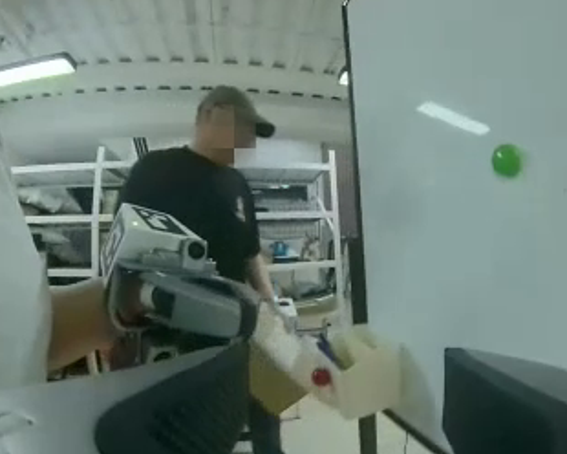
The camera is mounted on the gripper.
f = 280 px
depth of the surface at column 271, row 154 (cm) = 303.2
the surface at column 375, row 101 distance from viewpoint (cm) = 45.6
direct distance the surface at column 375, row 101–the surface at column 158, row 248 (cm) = 42.2
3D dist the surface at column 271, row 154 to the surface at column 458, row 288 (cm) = 290.9
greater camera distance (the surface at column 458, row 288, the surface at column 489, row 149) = surface at column 458, row 288
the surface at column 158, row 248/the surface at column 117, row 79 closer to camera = surface at column 158, row 248
